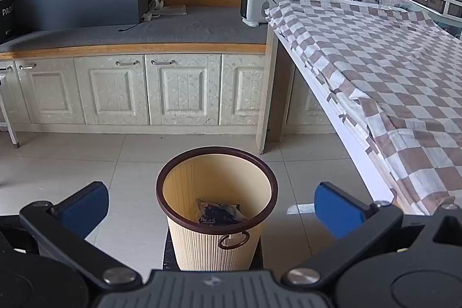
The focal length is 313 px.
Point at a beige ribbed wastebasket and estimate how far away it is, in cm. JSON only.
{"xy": [216, 242], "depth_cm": 54.5}
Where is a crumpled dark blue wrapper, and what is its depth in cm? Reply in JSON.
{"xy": [219, 212], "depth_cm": 75.3}
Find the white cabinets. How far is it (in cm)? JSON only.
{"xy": [129, 91], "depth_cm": 146.7}
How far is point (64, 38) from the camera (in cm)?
136.5
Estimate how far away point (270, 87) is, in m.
1.301
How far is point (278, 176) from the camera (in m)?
1.361
